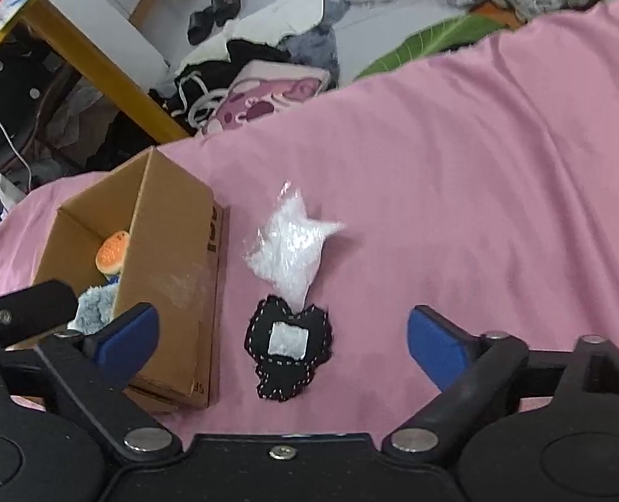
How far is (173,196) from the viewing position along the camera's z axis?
1.152 ft

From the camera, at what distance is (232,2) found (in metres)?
1.653

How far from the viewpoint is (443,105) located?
1.072 ft

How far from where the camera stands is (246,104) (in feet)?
3.636

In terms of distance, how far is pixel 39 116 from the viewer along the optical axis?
1.125 metres

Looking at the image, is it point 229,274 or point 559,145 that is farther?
point 229,274

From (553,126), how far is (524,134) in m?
0.021

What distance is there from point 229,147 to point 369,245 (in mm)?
203

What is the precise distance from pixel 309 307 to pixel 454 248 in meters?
0.103

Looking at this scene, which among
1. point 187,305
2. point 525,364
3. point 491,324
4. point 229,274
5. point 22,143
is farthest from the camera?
point 22,143

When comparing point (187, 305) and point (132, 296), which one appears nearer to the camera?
point (132, 296)

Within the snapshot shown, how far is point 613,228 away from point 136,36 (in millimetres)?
1817

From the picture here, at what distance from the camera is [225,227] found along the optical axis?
402mm

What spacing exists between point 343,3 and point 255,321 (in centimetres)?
130.9

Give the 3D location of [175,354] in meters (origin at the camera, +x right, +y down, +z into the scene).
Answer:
(-0.090, 0.072, 0.294)

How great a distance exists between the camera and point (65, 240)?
410mm

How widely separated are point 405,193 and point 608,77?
0.176m

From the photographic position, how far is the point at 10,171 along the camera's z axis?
1.210 m

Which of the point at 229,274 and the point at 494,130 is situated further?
the point at 229,274

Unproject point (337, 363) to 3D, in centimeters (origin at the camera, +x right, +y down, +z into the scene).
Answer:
(1.8, 7.2, 28.6)

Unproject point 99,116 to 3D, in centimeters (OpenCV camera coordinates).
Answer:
(-77.4, -48.5, 148.7)

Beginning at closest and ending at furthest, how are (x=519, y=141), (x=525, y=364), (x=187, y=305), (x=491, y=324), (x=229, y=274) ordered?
1. (x=525, y=364)
2. (x=491, y=324)
3. (x=519, y=141)
4. (x=187, y=305)
5. (x=229, y=274)

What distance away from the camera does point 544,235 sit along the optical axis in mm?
248
